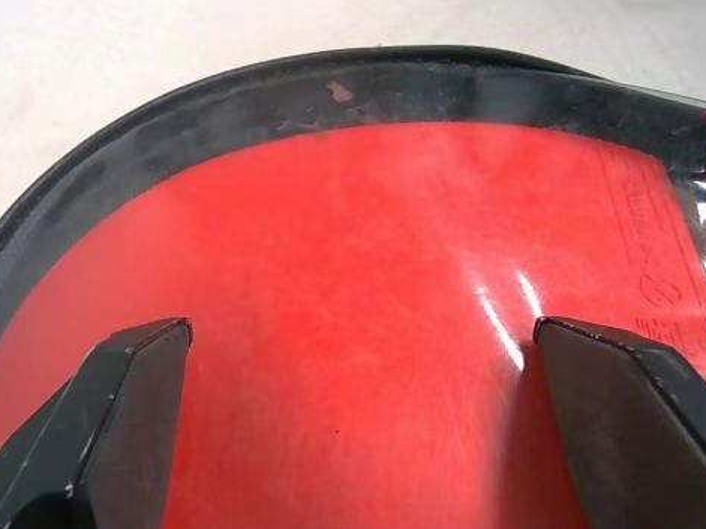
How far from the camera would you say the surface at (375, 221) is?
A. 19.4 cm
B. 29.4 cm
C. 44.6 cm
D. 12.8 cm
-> D
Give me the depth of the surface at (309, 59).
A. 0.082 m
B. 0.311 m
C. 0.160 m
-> C
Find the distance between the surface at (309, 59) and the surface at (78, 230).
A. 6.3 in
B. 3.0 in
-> B
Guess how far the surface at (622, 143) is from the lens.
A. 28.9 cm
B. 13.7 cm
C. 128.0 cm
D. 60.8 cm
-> B
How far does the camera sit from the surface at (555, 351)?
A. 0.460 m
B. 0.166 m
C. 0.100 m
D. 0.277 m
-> C
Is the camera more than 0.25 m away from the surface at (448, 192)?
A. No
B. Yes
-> A
